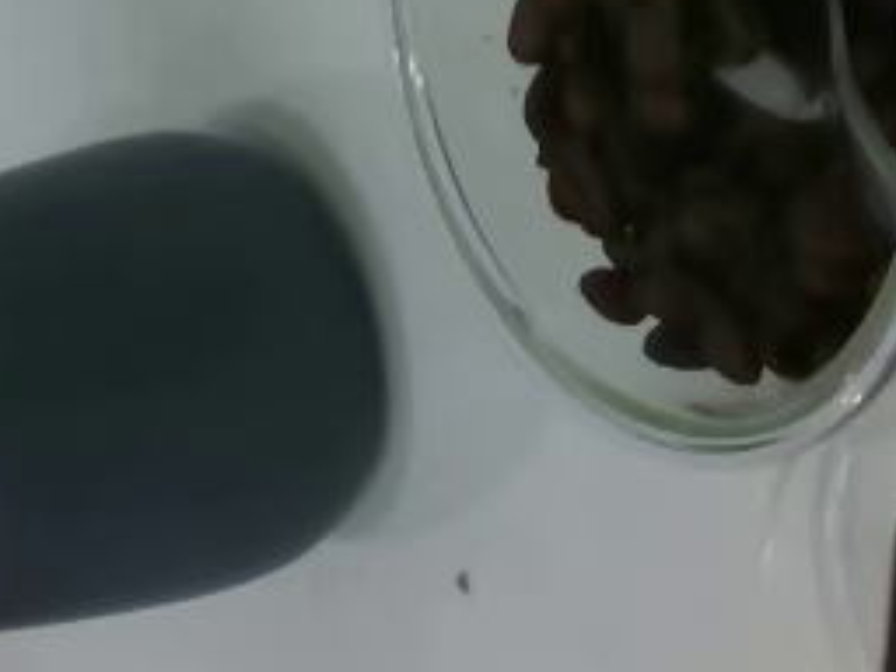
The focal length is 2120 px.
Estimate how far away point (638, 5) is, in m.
0.223
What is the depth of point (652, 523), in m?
0.349
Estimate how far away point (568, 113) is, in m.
0.238
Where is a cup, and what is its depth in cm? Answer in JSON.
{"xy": [110, 376], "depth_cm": 37.4}
